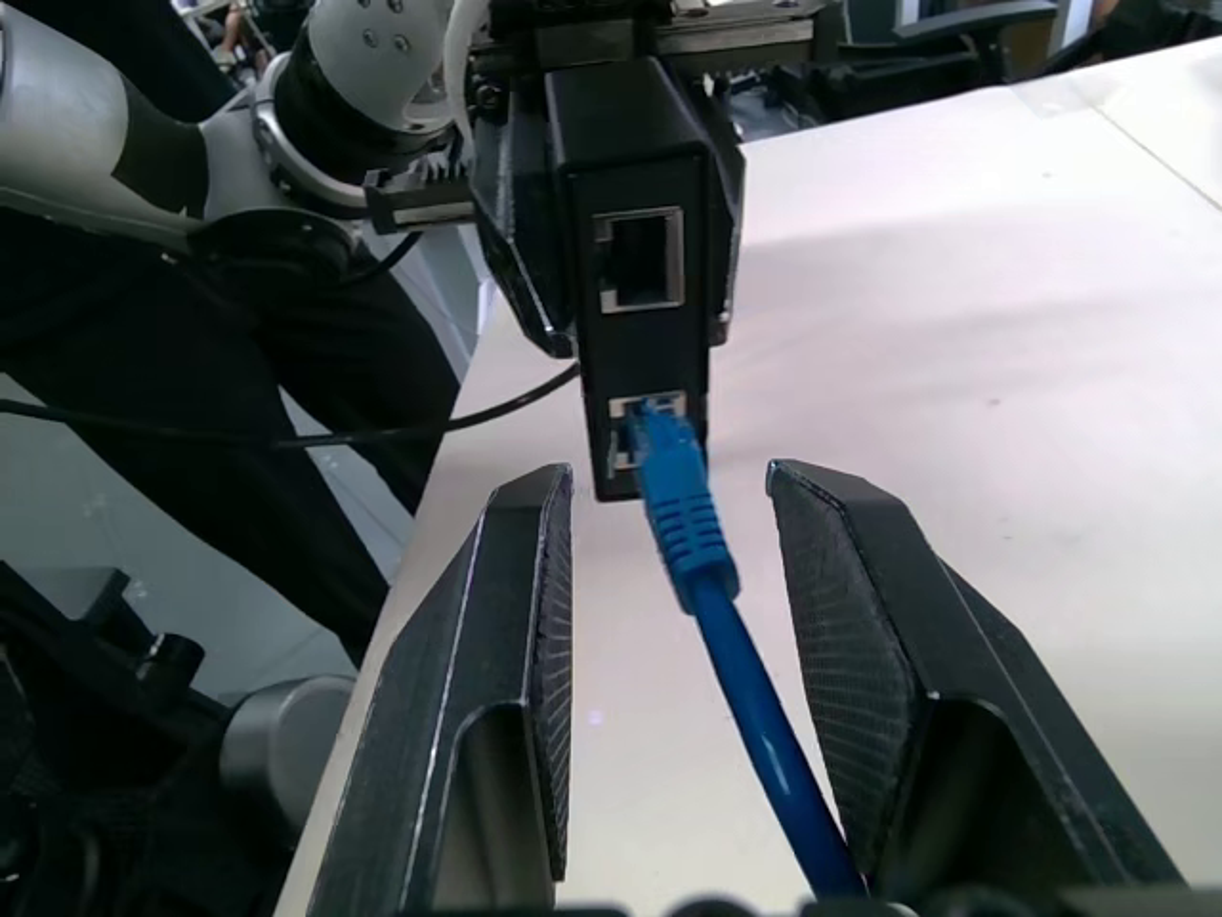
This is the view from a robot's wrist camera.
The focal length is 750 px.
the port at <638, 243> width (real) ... 0.013 m
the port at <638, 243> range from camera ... 0.112 m
